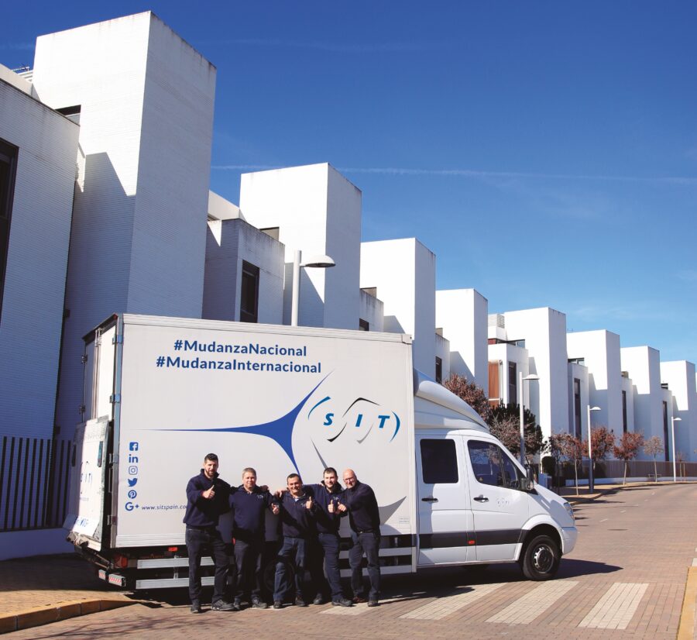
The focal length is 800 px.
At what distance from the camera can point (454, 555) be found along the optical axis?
1121 centimetres

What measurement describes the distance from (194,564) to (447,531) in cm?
360

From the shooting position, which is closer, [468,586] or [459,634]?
[459,634]

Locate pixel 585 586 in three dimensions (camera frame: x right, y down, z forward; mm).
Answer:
(3416, 3841, 11602)

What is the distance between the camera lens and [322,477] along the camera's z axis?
10328 millimetres

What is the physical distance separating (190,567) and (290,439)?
1.94 metres

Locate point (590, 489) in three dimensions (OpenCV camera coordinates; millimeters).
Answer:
(15257, 10668, 50656)

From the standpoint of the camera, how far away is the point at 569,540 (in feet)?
40.4

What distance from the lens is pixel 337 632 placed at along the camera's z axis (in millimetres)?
8500

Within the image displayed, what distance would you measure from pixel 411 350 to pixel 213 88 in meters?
13.6

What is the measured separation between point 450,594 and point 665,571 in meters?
4.52

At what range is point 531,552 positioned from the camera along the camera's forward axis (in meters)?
12.0

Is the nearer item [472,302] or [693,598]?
[693,598]

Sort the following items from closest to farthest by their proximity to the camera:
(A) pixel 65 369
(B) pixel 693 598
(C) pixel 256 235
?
(B) pixel 693 598
(A) pixel 65 369
(C) pixel 256 235

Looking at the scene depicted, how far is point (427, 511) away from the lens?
36.4ft

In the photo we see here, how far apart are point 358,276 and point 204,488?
67.2 feet

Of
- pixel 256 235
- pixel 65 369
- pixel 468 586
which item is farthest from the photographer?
pixel 256 235

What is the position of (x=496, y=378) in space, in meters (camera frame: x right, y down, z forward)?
(10.64, 4.19, 57.62)

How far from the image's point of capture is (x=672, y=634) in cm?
827

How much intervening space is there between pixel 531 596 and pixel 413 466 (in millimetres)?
2320

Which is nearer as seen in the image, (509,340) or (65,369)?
(65,369)

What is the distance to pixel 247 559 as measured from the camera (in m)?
9.88

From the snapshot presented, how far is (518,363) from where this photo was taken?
60375 millimetres
